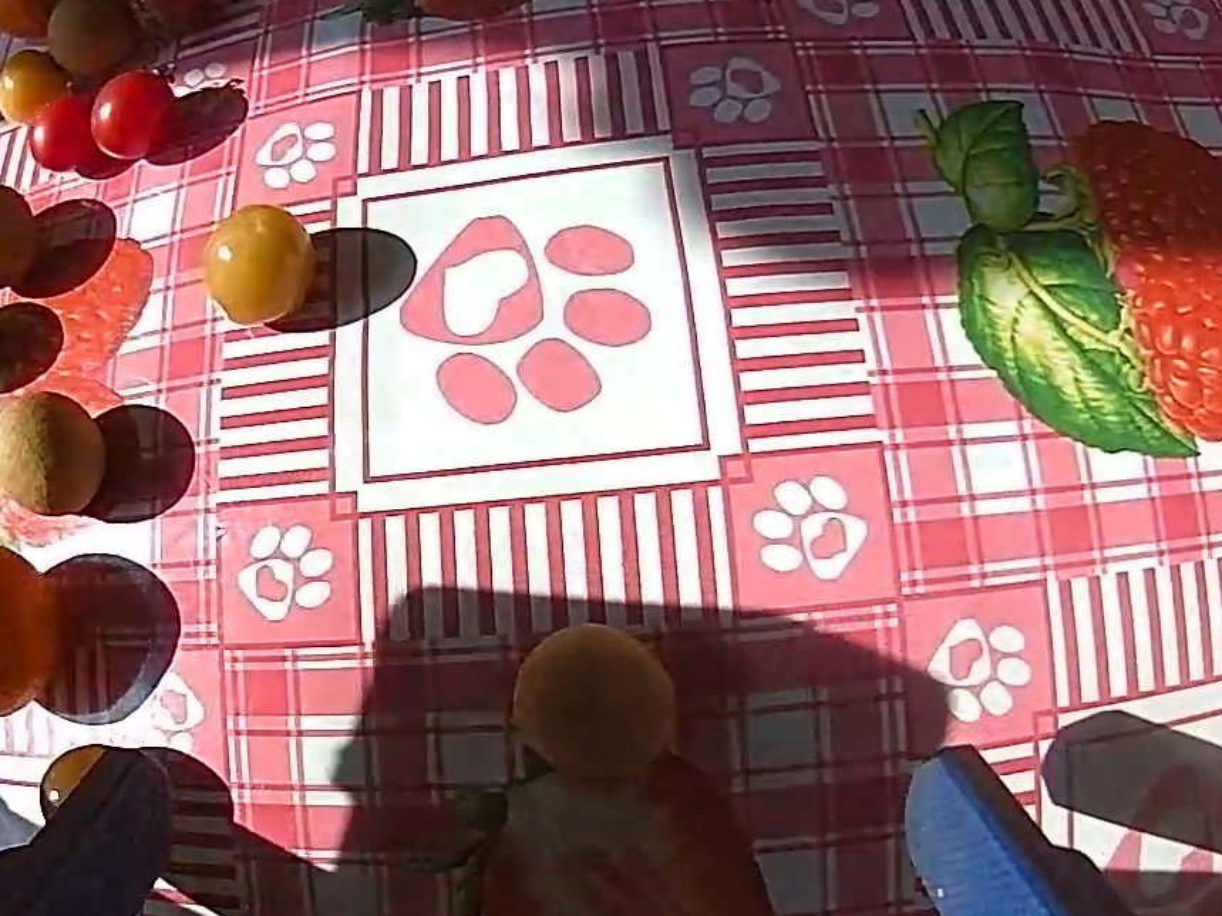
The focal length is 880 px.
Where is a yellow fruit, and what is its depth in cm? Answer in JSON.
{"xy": [592, 703], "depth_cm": 13.5}
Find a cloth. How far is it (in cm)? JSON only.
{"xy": [1125, 6], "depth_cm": 15.9}
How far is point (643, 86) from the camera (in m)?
0.173
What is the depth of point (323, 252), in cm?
17.6
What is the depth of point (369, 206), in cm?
17.7
